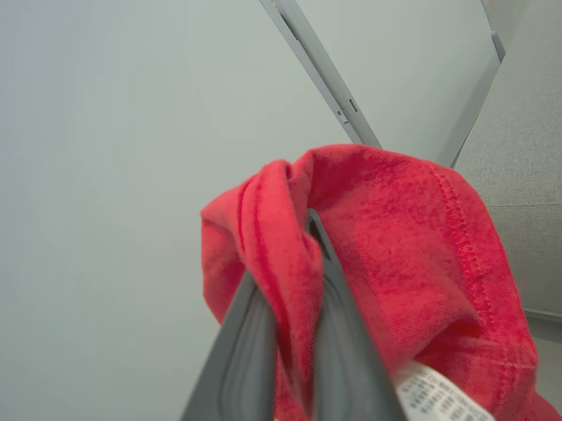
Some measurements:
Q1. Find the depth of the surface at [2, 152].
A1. Somewhere near 0.34 metres.

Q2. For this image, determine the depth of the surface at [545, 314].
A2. Roughly 0.46 metres.

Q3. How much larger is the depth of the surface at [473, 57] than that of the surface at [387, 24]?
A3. 0.27 metres farther.

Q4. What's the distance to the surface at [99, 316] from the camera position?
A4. Somewhere near 0.41 metres.

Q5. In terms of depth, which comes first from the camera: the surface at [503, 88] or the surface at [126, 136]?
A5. Looks like the surface at [126, 136].

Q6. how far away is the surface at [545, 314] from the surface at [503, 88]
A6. Roughly 0.46 metres in a straight line.

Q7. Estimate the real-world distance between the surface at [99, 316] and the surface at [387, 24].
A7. 0.96 metres or so.

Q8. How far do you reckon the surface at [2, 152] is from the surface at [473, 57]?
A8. I'd say 1.40 metres.

